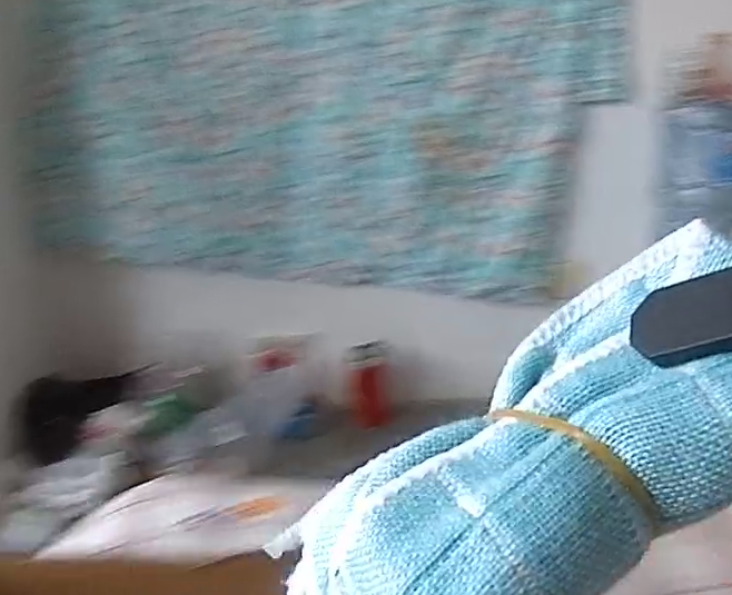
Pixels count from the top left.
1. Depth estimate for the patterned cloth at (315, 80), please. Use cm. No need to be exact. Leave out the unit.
190
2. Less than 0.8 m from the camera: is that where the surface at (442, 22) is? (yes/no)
No
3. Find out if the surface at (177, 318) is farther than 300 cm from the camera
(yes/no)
No
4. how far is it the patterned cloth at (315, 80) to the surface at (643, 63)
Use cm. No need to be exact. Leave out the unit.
76
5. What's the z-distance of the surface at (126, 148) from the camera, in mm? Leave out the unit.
1887
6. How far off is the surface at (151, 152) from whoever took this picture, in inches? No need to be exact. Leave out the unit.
75
